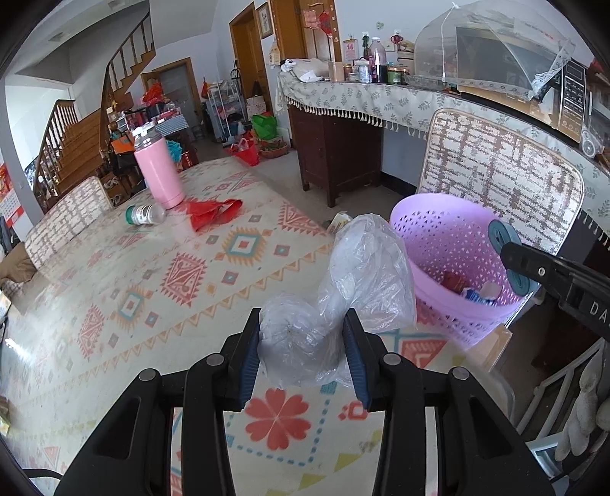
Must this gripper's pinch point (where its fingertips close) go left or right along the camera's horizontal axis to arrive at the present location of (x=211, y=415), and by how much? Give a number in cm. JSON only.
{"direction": "left", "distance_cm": 2.5}

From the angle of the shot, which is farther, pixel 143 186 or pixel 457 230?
pixel 143 186

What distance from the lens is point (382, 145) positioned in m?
1.58

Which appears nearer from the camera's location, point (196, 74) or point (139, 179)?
point (139, 179)

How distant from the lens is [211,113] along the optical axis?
320.9 centimetres

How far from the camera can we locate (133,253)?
0.34 metres

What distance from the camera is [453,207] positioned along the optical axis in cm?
31.1

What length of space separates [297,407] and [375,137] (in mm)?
1733

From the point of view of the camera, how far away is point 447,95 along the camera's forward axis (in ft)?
1.89

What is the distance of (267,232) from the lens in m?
0.32

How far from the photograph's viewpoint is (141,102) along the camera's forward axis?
80.08 inches

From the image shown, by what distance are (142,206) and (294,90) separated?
132.5 centimetres

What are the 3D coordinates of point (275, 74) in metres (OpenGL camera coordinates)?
(-0.335, 2.093, -2.148)

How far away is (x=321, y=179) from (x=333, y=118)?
1.529 feet

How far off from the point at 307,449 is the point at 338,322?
0.379 feet

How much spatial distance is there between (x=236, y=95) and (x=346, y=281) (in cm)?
406.6

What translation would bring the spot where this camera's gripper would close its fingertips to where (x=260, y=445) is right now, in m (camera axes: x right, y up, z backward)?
(-0.034, -0.114, -0.003)

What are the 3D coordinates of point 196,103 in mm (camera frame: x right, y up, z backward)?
(-2169, 3038, -3667)

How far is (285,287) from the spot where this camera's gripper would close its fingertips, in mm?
117

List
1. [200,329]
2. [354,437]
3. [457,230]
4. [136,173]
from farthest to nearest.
[136,173] > [457,230] > [200,329] > [354,437]

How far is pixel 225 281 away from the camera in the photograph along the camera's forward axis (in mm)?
264

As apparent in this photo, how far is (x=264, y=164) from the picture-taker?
2.46 m

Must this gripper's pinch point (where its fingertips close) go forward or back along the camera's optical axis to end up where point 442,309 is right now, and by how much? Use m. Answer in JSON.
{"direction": "forward", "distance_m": 0.059}

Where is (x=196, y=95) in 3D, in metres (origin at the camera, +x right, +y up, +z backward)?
(-2.156, 3.170, -3.546)

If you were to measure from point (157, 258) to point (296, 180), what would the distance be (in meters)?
1.87

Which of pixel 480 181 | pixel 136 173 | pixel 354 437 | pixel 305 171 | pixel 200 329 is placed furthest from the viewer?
pixel 136 173

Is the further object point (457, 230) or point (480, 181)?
point (480, 181)
